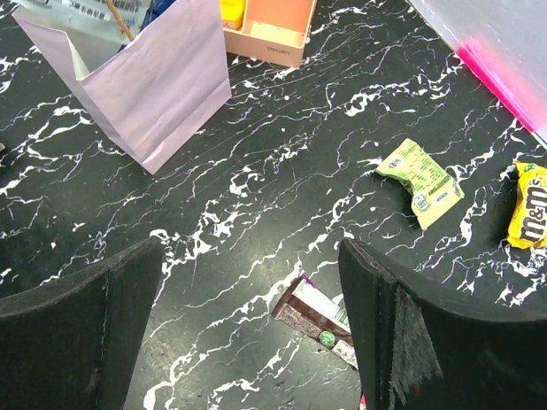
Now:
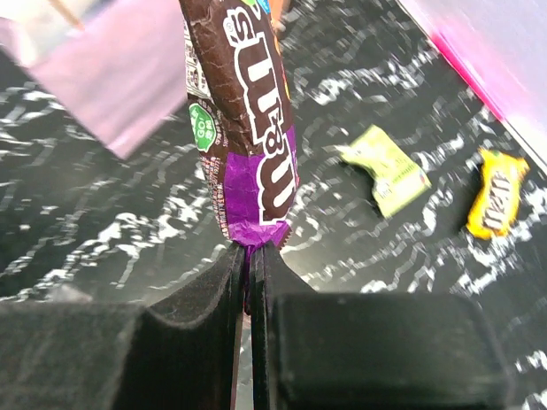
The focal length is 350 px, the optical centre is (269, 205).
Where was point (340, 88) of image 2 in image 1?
[368, 100]
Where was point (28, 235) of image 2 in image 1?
[57, 254]
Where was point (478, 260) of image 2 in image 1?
[518, 273]
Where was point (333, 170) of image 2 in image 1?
[367, 183]
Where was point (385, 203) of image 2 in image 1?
[422, 215]
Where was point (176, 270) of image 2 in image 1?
[212, 288]
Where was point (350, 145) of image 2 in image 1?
[383, 158]
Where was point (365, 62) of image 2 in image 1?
[394, 77]
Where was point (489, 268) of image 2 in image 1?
[529, 281]
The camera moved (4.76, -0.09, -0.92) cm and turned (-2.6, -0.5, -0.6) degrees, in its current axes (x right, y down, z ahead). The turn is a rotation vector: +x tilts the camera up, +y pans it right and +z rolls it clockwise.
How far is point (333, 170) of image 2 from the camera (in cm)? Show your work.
Same point in image 1: (367, 183)
Lens distortion: small
With the camera's turn undone = (367, 183) rotated by (2.6, 0.5, 0.6) degrees = (371, 168)
Shift in x = 371 - 333 = 38 px
Pixels from centre = 371 - 269 = 102 px
Depth = (focal length · move right - pixels from centre · move ahead) / shift = (350 · 4.76 - 102 · (-0.92)) / 38 = (1666 - (-93.84)) / 38 = 1759.84 / 38 = 46.3 cm
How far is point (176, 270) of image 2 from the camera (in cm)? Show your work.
Same point in image 1: (212, 288)
Lens distortion: small
With the camera's turn undone = (212, 288) rotated by (2.6, 0.5, 0.6) degrees = (215, 271)
Shift in x = 215 - 176 = 39 px
Pixels from centre = 215 - 269 = -54 px
Depth = (focal length · move right - pixels from centre · move ahead) / shift = (350 · 4.76 - (-54) · (-0.92)) / 39 = (1666 - 49.68) / 39 = 1616.32 / 39 = 41.4 cm
